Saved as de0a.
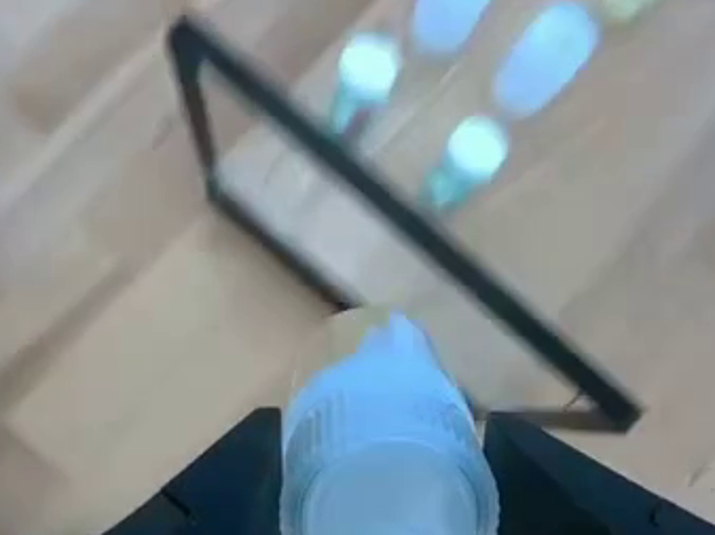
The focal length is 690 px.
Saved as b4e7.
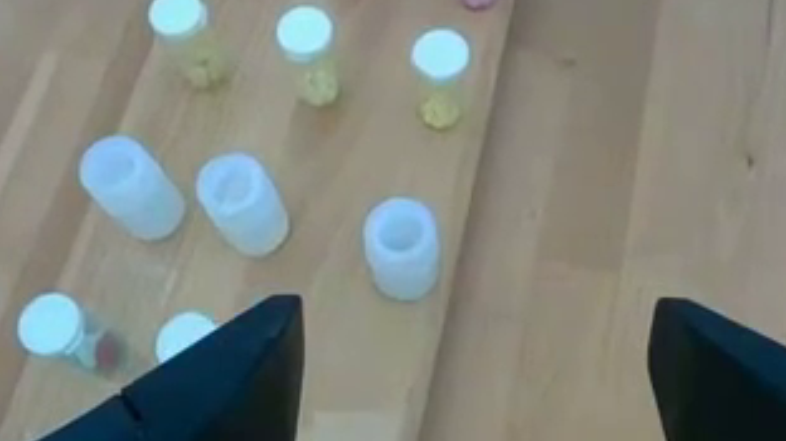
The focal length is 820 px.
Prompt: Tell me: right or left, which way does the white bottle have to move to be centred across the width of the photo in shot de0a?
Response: Left.

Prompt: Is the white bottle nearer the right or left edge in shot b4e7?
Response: Left.

